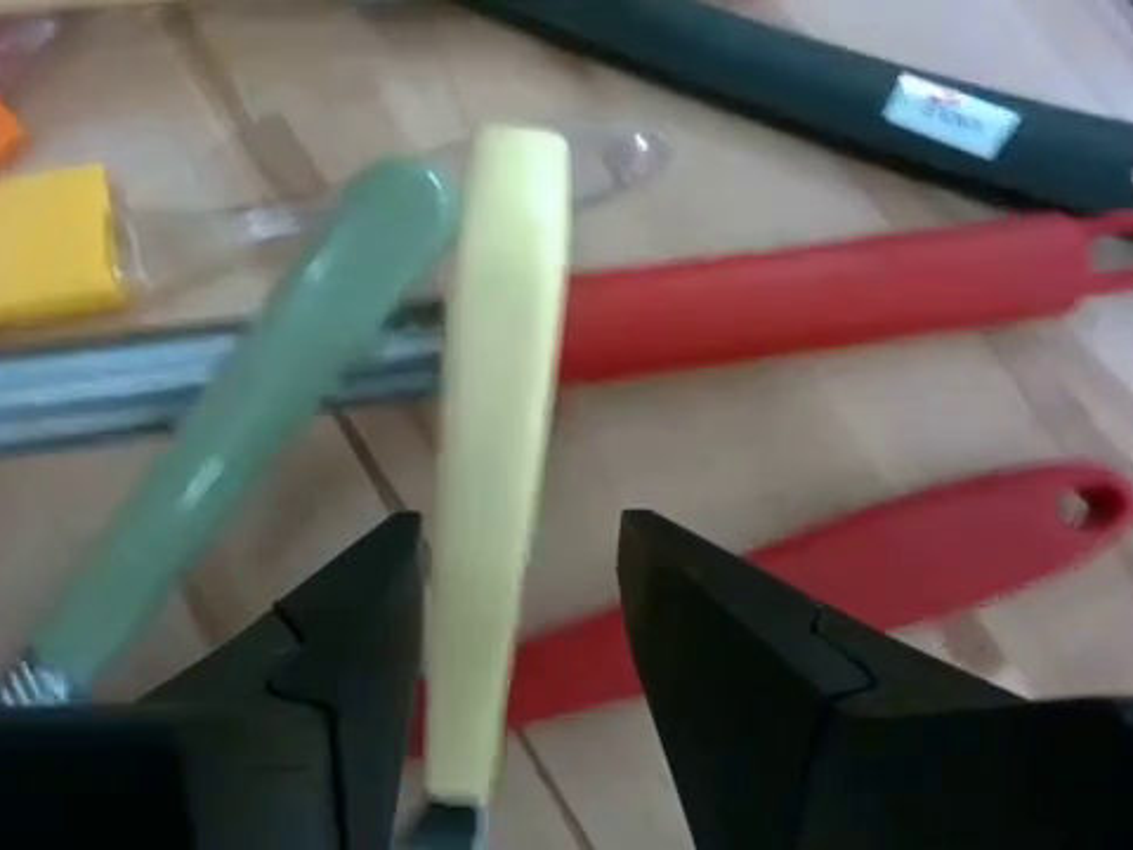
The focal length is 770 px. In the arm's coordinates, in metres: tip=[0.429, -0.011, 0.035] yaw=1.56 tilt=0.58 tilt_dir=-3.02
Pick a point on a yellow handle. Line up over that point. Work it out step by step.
Yellow handle: at (494, 426)
Where the gripper would land: (542, 566)
Offset right in the image: about -0.006 m
Offset up in the image: about 0.017 m
Image right, in the arm's axes = (cos(yaw), sin(yaw)) = (cos(1.56), sin(1.56)) = (0.011, 1.000)
Image up, in the arm's axes = (-sin(yaw), cos(yaw)) = (-1.000, 0.011)
Move = offset right * image right + offset up * image up = -0.006 * (0.011, 1.000) + 0.017 * (-1.000, 0.011) = (-0.017, -0.006) m
Goal = tip + move = (0.429, -0.011) + (-0.017, -0.006) = (0.412, -0.017) m
Distance to move = sqrt((-0.017)^2 + (-0.006)^2) = 0.018 m
Lined up before the move (within 0.02 m)? 0.018 < 0.02, so yes
